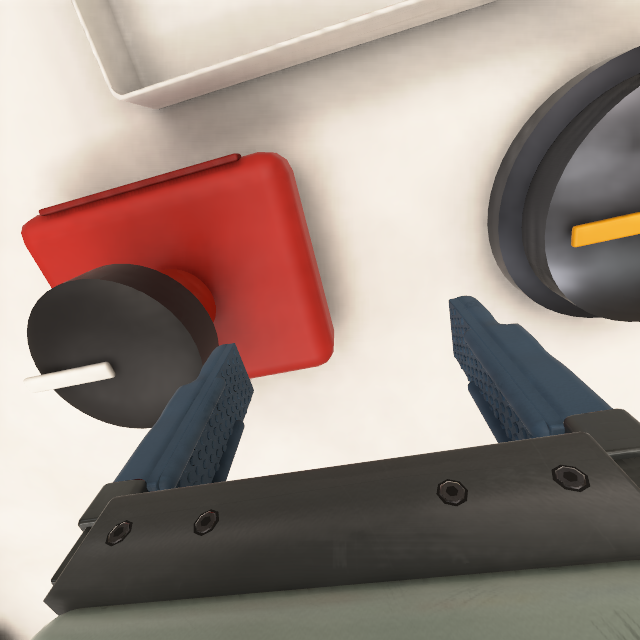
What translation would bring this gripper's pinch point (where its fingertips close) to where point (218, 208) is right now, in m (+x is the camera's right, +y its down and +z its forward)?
(-0.082, -0.092, 0.085)

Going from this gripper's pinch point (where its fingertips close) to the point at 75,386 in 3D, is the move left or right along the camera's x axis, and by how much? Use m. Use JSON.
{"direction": "left", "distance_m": 0.153}

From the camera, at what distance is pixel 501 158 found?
0.269 meters

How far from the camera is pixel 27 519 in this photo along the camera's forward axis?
50.6 cm

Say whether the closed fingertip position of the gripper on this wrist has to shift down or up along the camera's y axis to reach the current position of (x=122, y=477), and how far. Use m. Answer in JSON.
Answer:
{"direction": "down", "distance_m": 0.030}

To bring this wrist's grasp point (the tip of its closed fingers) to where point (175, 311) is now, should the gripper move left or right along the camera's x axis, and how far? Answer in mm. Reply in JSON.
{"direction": "left", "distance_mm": 88}

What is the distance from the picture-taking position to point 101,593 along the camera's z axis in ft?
0.176

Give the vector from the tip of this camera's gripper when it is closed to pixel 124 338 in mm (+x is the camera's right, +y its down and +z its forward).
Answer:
(-115, -3, 26)

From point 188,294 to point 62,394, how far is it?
0.096 metres

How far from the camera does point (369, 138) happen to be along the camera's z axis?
267 mm

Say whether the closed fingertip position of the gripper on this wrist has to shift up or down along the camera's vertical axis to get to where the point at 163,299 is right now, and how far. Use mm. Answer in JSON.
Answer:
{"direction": "up", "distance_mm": 24}

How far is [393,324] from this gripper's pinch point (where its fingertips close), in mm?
195

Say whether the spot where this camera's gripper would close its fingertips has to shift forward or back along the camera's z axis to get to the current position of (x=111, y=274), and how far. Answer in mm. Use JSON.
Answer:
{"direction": "forward", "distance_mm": 26}

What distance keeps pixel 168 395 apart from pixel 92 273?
78 millimetres

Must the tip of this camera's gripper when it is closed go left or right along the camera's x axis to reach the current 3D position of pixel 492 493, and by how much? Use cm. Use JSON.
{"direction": "right", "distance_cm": 1.6}

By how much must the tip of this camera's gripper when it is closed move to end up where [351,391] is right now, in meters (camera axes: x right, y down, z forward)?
(0.024, 0.067, 0.222)

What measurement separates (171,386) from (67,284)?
7.5 cm

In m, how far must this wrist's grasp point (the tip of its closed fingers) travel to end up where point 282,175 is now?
0.144

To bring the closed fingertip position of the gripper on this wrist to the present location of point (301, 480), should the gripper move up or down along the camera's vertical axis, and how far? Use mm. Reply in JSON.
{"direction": "down", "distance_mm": 18}

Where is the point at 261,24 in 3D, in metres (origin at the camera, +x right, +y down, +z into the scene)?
(-0.041, -0.209, 0.238)
